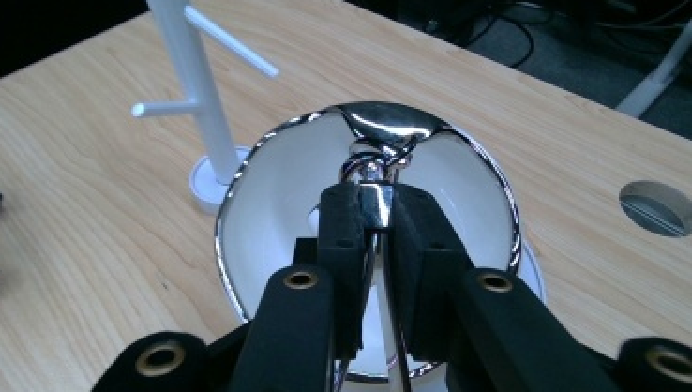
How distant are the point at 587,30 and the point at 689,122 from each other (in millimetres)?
418

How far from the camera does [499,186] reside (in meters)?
0.17

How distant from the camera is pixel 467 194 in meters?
0.19

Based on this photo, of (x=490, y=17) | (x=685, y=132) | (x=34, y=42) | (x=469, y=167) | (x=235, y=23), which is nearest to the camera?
(x=469, y=167)

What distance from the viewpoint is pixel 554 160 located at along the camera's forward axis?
12.43 inches

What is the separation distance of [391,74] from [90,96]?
29.1 cm

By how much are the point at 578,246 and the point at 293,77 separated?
0.28 meters

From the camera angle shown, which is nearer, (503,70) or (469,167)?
(469,167)

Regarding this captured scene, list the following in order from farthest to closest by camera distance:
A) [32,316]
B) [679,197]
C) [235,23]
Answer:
[235,23] > [679,197] > [32,316]

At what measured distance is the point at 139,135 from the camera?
35.2cm

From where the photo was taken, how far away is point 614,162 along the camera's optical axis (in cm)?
31.2

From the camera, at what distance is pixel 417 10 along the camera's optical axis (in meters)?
1.54

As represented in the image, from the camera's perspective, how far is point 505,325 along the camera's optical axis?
60 millimetres

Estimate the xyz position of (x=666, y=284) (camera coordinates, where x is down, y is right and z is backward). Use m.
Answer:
(0.054, 0.196, -0.249)

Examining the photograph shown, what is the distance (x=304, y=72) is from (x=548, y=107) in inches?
8.85

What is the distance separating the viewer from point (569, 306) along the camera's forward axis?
242 mm

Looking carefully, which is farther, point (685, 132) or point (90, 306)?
point (685, 132)

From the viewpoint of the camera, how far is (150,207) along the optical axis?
11.87 inches

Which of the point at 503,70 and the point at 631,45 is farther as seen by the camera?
the point at 631,45

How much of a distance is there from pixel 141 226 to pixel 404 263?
0.26 meters

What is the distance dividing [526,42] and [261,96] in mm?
1461

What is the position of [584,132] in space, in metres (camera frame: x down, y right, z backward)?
(-0.052, 0.194, -0.334)

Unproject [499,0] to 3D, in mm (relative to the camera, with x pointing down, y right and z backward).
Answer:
(-758, 597, -1597)
